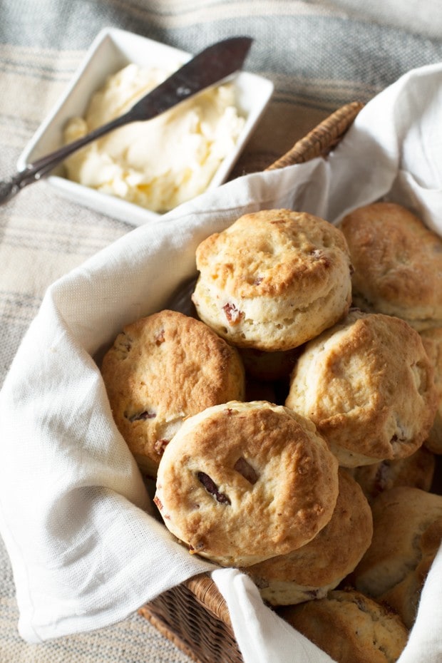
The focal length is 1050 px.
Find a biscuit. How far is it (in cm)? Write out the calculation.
Location: (247, 482)
Edge pixels: (155, 495), (336, 470)
Span in pixels = sqrt((336 - 155)^2 + (495 - 470)^2) = 183 px
Real span: about 6.2 cm
Distance from the camera = focal length * real span / span in pixels = 1050 * 6.2 / 183 = 35.6 cm
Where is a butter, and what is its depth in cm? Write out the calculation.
Location: (154, 142)
Edge pixels: (65, 161), (241, 130)
Span in pixels = sqrt((241 - 65)^2 + (161 - 130)^2) = 179 px
Real span: about 8.9 cm
Distance from the camera = focal length * real span / span in pixels = 1050 * 8.9 / 179 = 52.2 cm
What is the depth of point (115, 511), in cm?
36.8
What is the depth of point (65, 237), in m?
0.535
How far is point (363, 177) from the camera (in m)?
0.474
